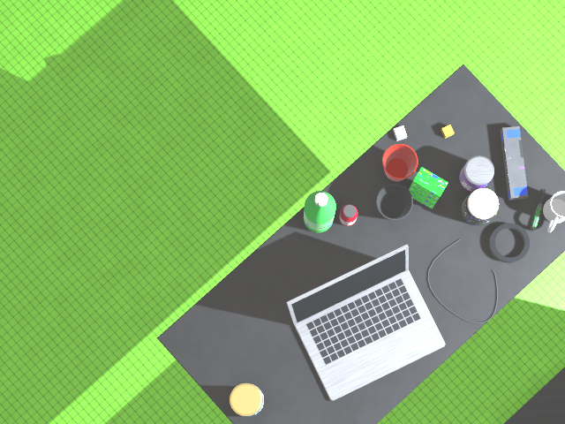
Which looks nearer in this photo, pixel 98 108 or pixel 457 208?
pixel 457 208

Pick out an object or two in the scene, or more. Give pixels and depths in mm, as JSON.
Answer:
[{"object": "laptop", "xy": [365, 324], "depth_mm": 3595}, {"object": "bottle", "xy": [319, 211], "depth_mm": 3418}]

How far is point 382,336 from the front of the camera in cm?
359.0

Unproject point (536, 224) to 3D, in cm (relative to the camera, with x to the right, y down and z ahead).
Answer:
(63.8, 3.2, 363.3)

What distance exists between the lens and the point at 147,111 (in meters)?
4.585

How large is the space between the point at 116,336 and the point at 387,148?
1.317 meters

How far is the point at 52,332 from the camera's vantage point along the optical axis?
14.700 ft

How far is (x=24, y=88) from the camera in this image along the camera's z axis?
15.081 ft

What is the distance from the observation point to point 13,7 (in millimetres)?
4637

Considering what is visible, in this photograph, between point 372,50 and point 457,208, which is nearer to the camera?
point 457,208

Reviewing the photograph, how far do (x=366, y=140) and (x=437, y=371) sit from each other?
2.477 feet

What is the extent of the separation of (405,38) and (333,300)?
1341 mm

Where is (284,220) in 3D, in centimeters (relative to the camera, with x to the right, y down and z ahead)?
(0.7, 2.6, 453.2)

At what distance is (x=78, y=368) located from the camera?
14.645 ft

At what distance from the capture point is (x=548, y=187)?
12.002 ft

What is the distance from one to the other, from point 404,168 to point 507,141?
10.45 inches

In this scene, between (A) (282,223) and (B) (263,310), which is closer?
(B) (263,310)

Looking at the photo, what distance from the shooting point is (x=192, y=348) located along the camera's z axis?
11.808ft
